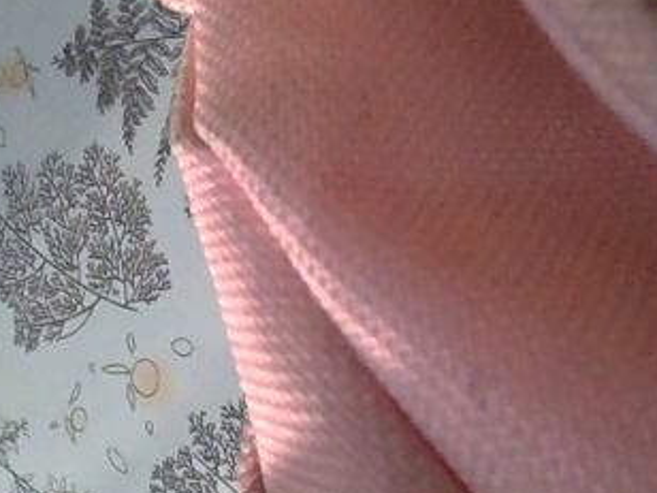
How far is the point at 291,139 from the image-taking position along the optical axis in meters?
0.08

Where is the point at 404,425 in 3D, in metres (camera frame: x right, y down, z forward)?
(0.006, 0.015, 0.072)

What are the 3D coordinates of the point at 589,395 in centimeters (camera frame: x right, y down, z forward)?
(2.0, 1.2, 6.7)

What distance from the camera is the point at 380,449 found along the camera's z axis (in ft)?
0.23

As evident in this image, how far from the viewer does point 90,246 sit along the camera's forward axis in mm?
206

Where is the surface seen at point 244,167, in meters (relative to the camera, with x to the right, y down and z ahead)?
(-0.008, -0.007, 0.080)

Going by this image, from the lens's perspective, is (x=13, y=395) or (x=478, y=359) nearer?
(x=478, y=359)

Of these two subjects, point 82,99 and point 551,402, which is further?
point 82,99

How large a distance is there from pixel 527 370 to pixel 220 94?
1.55 inches

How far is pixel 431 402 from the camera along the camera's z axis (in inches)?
2.74

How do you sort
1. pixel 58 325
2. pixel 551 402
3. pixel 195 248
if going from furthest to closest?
pixel 58 325
pixel 195 248
pixel 551 402

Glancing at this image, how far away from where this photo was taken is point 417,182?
0.257 ft

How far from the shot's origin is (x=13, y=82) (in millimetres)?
227

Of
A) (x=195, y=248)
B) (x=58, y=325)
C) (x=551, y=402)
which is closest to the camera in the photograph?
(x=551, y=402)

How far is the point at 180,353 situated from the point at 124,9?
86mm

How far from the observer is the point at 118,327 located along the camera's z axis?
19.9 centimetres

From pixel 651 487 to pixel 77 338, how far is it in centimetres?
16.8

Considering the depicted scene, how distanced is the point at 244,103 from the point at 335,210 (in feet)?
0.05

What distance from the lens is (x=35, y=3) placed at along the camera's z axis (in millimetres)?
225

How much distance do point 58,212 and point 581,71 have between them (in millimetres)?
163

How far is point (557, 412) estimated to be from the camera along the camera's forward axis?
66mm

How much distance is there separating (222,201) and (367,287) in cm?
1.9

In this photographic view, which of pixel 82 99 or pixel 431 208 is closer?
pixel 431 208
